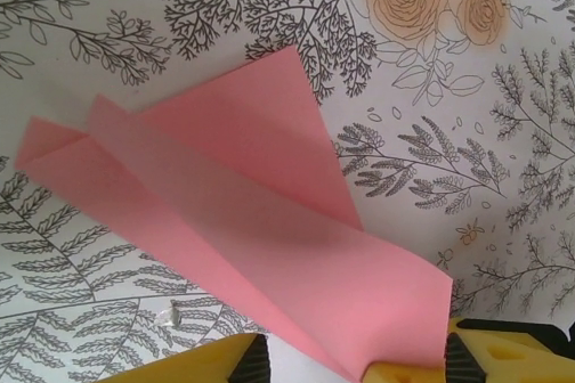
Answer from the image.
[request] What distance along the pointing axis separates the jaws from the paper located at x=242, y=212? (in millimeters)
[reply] 52 millimeters.
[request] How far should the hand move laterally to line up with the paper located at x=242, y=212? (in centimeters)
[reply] 3.5 centimeters left.
